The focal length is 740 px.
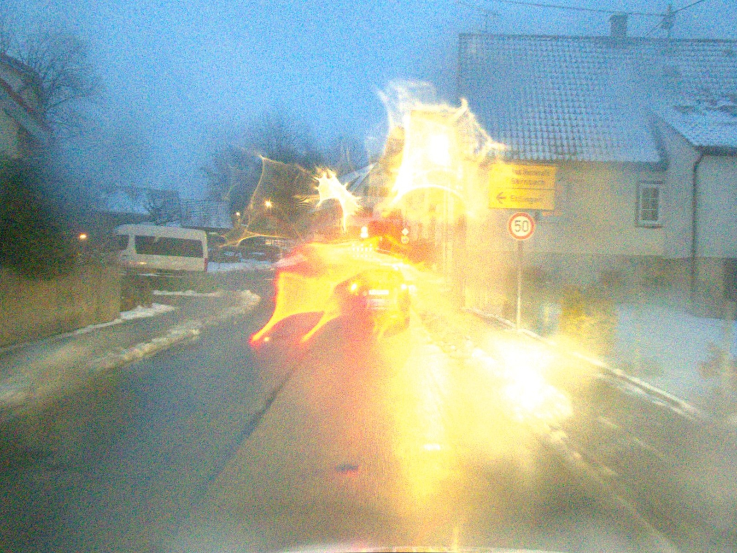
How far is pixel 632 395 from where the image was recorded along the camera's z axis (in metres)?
8.46

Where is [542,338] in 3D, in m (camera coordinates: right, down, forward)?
(3.37, 1.16, 14.32)

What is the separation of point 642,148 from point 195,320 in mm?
15059

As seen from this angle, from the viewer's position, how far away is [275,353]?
43.2ft

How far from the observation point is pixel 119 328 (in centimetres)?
1556

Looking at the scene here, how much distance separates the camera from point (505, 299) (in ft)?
53.6

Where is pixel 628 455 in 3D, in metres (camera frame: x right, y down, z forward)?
(2.14, 1.40, 6.05)

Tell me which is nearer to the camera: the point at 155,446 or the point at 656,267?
the point at 155,446

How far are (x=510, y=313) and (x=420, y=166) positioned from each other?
52.4 metres

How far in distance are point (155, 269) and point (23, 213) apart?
59.2ft

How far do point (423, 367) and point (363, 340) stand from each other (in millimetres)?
3941

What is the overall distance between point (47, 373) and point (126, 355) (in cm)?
232

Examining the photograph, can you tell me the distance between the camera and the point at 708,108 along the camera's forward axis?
24652 mm

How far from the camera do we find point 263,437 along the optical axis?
22.8 feet

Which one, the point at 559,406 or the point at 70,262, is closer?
the point at 559,406

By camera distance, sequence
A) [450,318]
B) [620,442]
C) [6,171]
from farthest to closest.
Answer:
[450,318] > [6,171] > [620,442]

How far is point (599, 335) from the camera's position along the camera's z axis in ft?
38.4

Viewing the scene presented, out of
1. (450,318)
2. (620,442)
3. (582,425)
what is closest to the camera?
(620,442)

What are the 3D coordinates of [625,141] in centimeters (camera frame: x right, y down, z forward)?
(842, -421, 2411)

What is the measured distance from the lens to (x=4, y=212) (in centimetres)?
1195

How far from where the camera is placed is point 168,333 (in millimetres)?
15445

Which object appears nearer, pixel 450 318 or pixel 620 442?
pixel 620 442

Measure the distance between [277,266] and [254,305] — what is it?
33.4 metres
